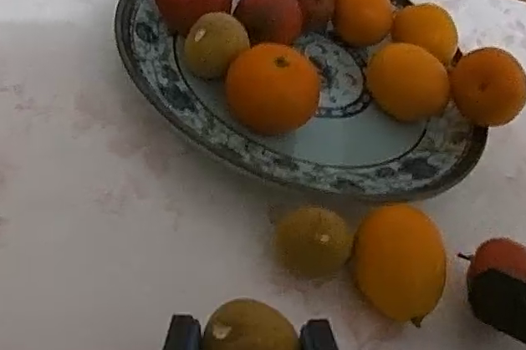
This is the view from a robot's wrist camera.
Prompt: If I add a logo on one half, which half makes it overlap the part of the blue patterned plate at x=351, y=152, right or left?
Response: right

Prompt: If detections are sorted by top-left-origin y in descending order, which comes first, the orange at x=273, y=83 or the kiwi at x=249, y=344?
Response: the kiwi

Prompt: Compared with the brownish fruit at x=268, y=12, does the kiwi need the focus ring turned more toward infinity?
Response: no

